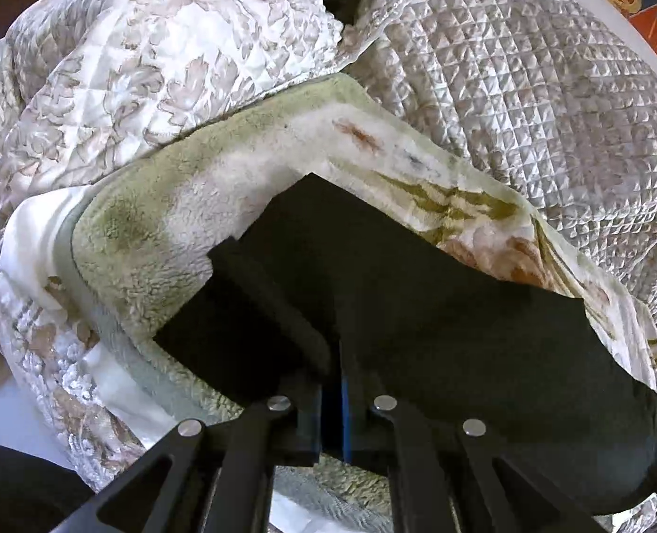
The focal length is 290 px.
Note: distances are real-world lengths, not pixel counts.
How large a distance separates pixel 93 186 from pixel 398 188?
260mm

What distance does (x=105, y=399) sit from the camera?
3.47 inches

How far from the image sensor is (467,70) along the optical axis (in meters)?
0.363

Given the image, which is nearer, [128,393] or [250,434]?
[250,434]

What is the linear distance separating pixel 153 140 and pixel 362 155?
0.195 meters

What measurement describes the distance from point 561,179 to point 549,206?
6.1 centimetres

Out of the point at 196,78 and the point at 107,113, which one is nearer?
the point at 107,113

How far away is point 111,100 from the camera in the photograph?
0.143m

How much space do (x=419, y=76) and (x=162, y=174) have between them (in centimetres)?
43.1

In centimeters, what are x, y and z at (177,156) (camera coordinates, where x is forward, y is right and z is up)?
(17.3, -10.6, 7.7)

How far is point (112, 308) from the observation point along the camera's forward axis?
10.8 centimetres

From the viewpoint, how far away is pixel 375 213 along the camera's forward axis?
7.85 inches

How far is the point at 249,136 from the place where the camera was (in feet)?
0.709

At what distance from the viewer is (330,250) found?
6.55 inches

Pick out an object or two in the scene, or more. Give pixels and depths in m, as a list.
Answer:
- fleecy green-and-cream blanket (144, 209): 0.143 m

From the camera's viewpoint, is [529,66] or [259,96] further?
[529,66]

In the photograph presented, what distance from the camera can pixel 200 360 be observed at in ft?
0.360

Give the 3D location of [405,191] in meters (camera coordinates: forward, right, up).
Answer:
(0.273, 0.076, 0.075)
